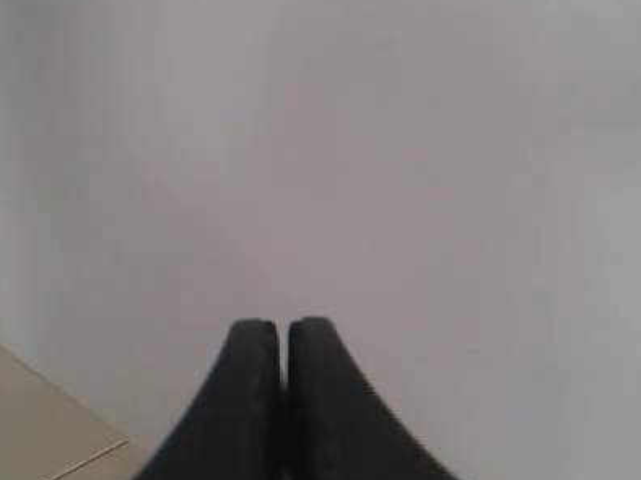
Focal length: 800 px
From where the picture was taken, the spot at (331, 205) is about 728 mm away.
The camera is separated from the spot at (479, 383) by 681 mm.
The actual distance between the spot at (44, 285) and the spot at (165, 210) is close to 347 mm.
